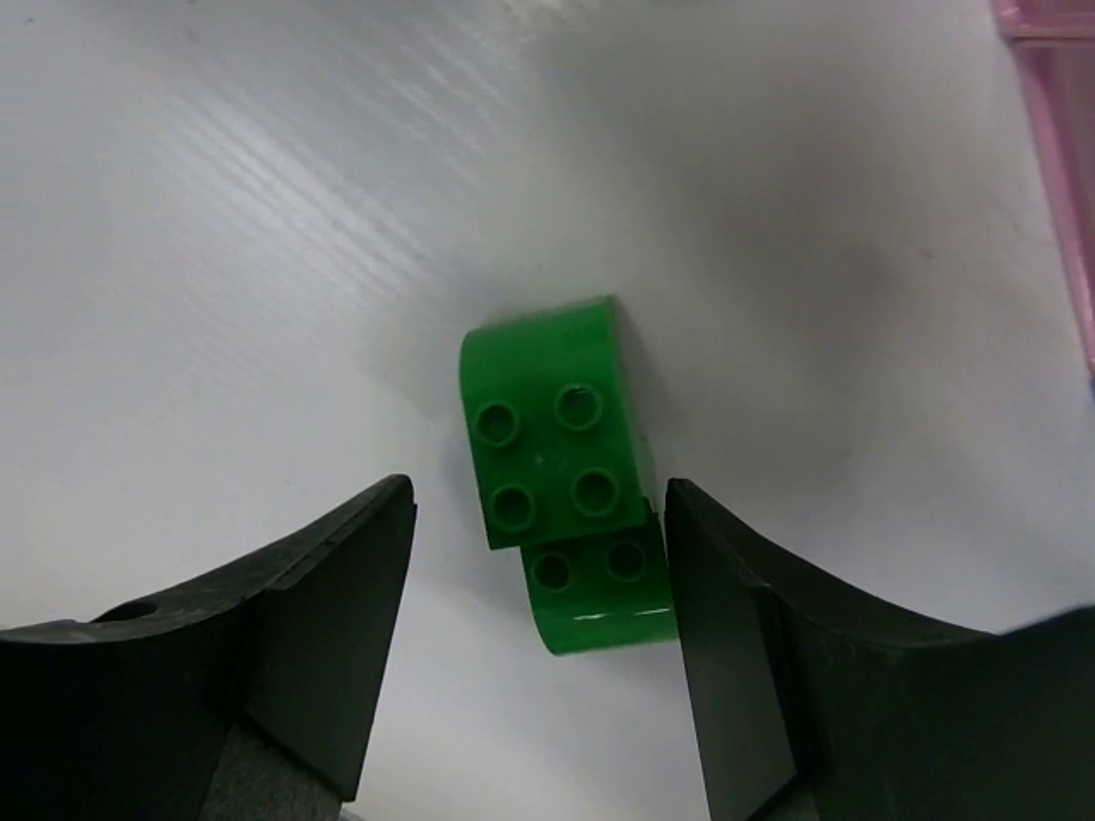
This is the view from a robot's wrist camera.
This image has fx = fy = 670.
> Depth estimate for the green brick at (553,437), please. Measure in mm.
Looks like 128mm.
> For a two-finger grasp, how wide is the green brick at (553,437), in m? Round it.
I'd put it at 0.03m.
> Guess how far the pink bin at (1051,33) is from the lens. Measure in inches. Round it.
The camera is 4in from the pink bin at (1051,33).
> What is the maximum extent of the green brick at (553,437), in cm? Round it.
I'd put the green brick at (553,437) at 5cm.
